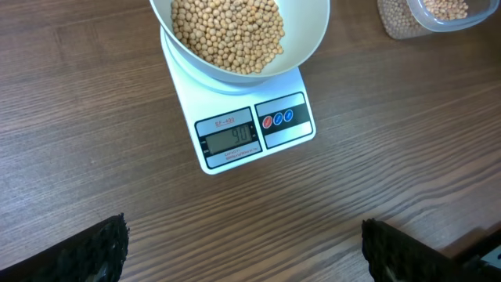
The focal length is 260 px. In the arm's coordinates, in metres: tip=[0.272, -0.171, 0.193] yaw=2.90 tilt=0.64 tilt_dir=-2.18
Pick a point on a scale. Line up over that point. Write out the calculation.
Scale: pixel (254, 133)
Where the gripper would land: (203, 194)
Offset right in the image: about 0.056 m
Offset up in the image: about 0.070 m
Image right, in the arm's axes = (cos(yaw), sin(yaw)) = (cos(2.90), sin(2.90)) = (-0.971, 0.239)
Image up, in the arm's axes = (-sin(yaw), cos(yaw)) = (-0.239, -0.971)
Move = offset right * image right + offset up * image up = 0.056 * (-0.971, 0.239) + 0.070 * (-0.239, -0.971) = (-0.071, -0.055) m
Goal = tip + move = (0.272, -0.171) + (-0.071, -0.055) = (0.201, -0.226) m
Length of the move = sqrt((-0.071)^2 + (-0.055)^2) = 0.090 m
Lined up to begin with (within 0.02 m)? 0.090 >= 0.02, so no
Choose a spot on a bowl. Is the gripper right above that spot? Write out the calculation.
Bowl: pixel (313, 32)
Where the gripper would land: (203, 194)
Offset right in the image: about 0.094 m
Offset up in the image: about 0.161 m
Image right, in the arm's axes = (cos(yaw), sin(yaw)) = (cos(2.90), sin(2.90)) = (-0.971, 0.239)
Image up, in the arm's axes = (-sin(yaw), cos(yaw)) = (-0.239, -0.971)
Move = offset right * image right + offset up * image up = 0.094 * (-0.971, 0.239) + 0.161 * (-0.239, -0.971) = (-0.130, -0.134) m
Goal = tip + move = (0.272, -0.171) + (-0.130, -0.134) = (0.142, -0.305) m
Length of the move = sqrt((-0.130)^2 + (-0.134)^2) = 0.187 m
Lined up (within 0.02 m)? 0.187 >= 0.02, so no
